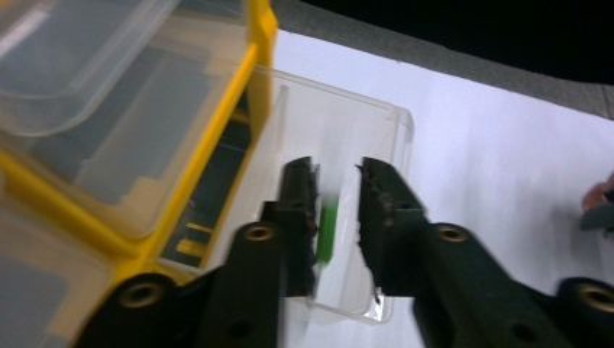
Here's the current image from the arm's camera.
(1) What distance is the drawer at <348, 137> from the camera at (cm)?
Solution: 22.3 centimetres
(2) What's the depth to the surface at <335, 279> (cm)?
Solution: 23.1 centimetres
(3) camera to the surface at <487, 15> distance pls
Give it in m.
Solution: 1.046 metres
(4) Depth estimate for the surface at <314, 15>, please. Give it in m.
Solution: 1.199 metres
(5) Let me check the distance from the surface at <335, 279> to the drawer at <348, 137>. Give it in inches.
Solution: 4.1 inches
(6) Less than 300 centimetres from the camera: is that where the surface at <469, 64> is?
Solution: Yes
